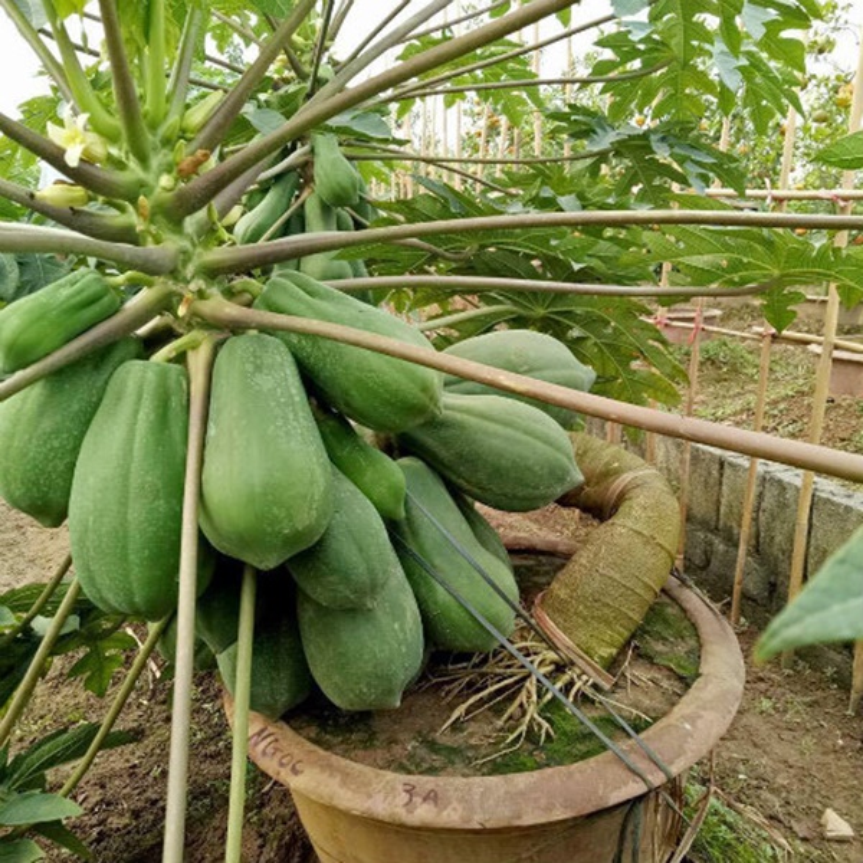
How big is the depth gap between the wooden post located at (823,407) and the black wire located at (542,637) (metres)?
The gap is 0.73 metres.
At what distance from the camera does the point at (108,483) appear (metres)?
It's 1.12 metres away.
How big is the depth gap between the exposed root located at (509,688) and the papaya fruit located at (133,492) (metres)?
The exposed root located at (509,688) is 0.27 metres farther back.
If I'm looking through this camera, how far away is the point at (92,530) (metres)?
Somewhere near 1.12 metres.
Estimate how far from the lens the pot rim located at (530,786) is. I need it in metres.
It's about 1.23 metres away.
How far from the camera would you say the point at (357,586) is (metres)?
1.21 metres.
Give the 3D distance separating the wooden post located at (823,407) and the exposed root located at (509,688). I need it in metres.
Looks like 0.99 metres.
